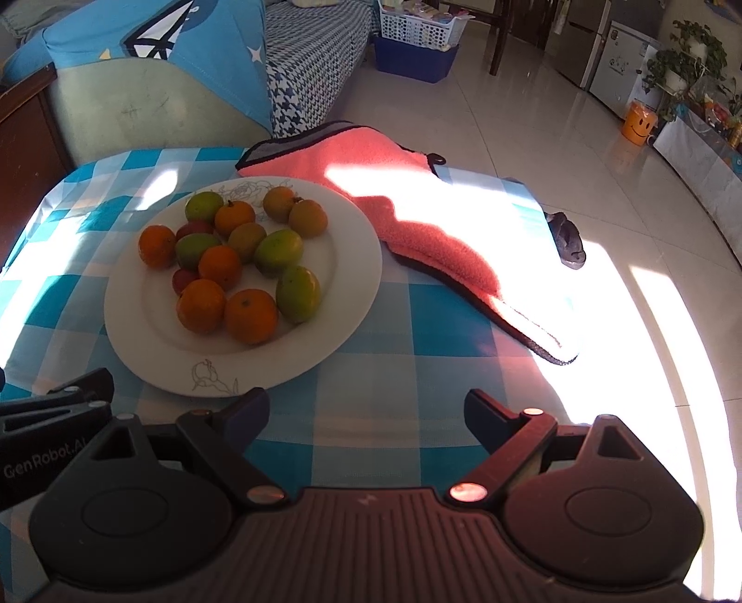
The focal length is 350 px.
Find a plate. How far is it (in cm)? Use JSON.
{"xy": [179, 361], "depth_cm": 17.9}
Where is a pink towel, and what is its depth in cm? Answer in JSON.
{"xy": [452, 229], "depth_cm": 24.4}
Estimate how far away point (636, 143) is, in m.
1.42
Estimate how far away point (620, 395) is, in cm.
51.8
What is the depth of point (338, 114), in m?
1.09
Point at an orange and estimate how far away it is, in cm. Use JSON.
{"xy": [202, 302], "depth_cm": 18.1}
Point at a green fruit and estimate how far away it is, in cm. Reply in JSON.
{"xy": [297, 290], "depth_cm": 19.2}
